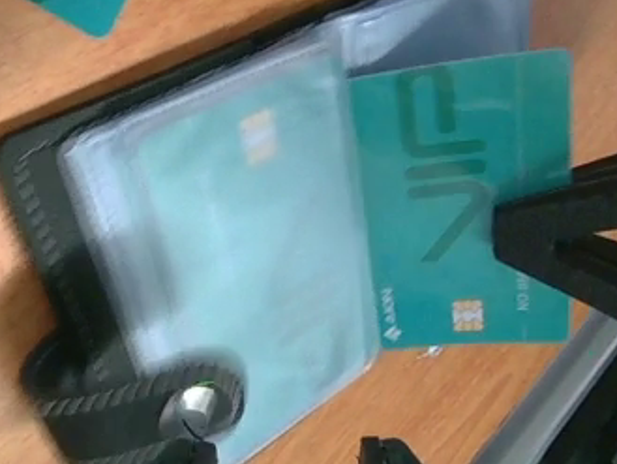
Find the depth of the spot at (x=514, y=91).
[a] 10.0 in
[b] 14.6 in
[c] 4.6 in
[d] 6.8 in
d
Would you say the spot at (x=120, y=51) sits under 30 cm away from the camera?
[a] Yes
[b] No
a
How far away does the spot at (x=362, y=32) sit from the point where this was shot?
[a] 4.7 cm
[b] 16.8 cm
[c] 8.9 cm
b
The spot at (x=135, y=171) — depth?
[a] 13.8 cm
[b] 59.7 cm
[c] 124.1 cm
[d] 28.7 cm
a
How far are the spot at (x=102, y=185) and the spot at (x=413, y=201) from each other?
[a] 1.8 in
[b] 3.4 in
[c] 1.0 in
b
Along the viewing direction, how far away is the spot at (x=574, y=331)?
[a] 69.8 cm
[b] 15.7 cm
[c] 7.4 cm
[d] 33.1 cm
d
